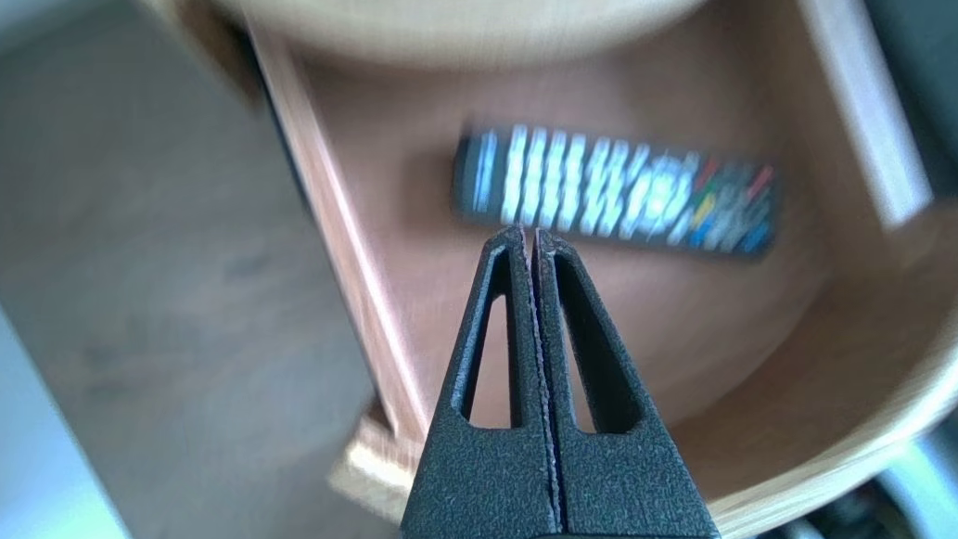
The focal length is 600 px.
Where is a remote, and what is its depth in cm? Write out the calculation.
Pixel: (619, 195)
Edge pixels: (453, 167), (777, 212)
Apparent size = sqrt((777 - 453)**2 + (212 - 167)**2) = 327 px
Actual size ~ 18.7 cm
Distance from the camera = focal length * actual size / apparent size = 600 * 18.7 / 327 = 34.3 cm
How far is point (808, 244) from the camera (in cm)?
35.3
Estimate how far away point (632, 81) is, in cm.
35.3
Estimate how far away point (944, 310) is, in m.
0.270
